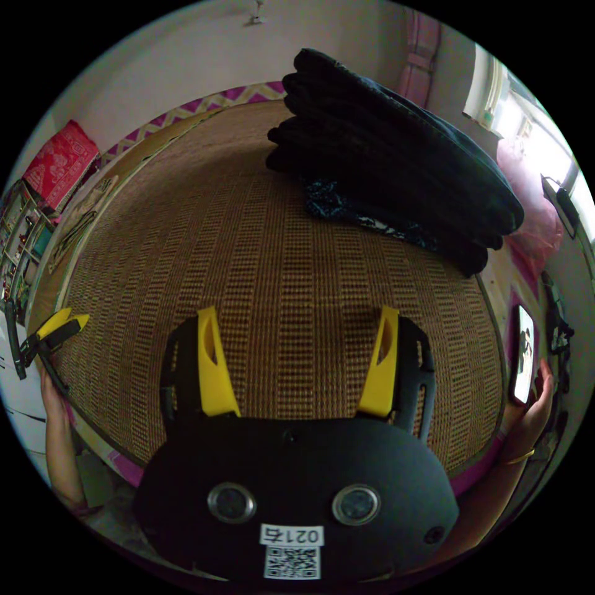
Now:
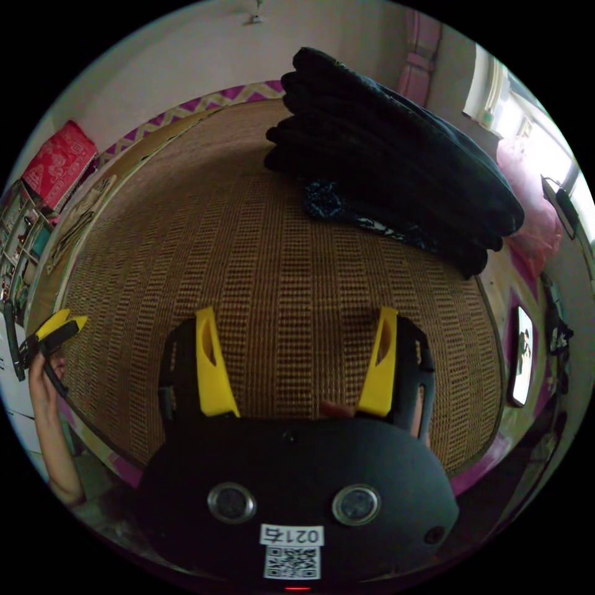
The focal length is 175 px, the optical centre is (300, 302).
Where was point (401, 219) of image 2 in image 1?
[402, 218]
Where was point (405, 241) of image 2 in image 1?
[405, 240]
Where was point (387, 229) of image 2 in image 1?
[387, 227]
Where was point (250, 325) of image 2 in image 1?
[252, 322]
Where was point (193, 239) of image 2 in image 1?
[195, 238]
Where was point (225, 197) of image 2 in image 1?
[227, 197]
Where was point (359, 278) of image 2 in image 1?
[360, 276]
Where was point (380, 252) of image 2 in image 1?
[381, 251]
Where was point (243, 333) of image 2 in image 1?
[245, 330]
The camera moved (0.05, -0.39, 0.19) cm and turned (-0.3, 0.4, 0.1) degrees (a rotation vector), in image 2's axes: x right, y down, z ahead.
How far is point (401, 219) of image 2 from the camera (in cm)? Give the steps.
In image 1: (402, 218)
Lens distortion: too large to triangulate
Estimated depth ≈ 22.4 cm
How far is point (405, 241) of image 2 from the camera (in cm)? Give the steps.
In image 1: (405, 240)
Lens distortion: too large to triangulate
Estimated depth ≈ 23.9 cm
